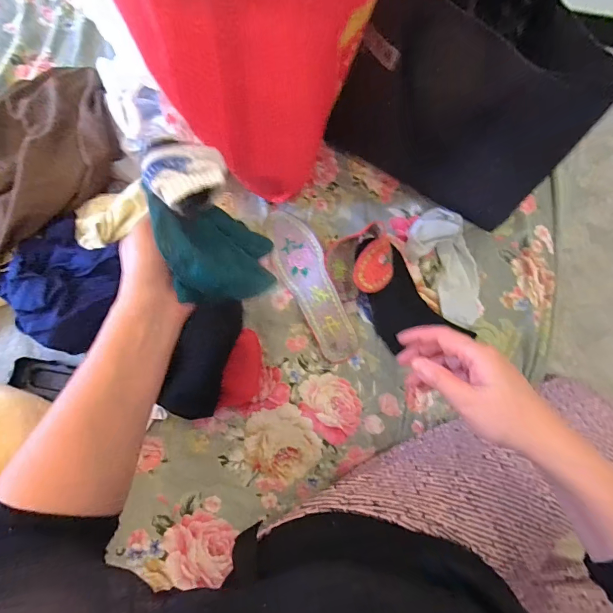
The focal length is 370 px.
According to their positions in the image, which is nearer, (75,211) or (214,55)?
(214,55)

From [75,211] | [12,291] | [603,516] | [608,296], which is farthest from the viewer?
[608,296]

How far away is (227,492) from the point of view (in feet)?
1.55

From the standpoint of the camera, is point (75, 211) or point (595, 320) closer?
point (75, 211)

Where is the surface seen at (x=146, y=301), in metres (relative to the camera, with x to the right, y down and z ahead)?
(-0.133, -0.004, 0.309)

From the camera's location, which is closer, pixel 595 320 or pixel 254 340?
pixel 254 340

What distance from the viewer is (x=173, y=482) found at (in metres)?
0.47

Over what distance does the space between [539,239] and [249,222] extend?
0.43 meters

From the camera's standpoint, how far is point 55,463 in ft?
0.87

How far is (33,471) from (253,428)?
25.9 cm

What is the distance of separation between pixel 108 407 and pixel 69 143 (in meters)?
0.43

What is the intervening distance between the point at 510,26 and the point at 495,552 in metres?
0.57

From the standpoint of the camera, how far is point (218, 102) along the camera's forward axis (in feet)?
1.23

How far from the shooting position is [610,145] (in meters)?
1.20

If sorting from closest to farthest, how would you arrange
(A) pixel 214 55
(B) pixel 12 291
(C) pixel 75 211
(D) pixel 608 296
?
(A) pixel 214 55 < (B) pixel 12 291 < (C) pixel 75 211 < (D) pixel 608 296

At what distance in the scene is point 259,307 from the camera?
524 millimetres

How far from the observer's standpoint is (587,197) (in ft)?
3.57

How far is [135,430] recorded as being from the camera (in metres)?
0.30

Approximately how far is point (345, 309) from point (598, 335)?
35.59 inches

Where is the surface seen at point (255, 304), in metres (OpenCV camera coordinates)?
(-0.072, -0.002, 0.528)

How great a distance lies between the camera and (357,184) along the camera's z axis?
57.8 centimetres

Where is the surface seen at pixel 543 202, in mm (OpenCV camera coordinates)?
(365, -160, 573)

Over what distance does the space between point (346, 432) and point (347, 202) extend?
1.098ft
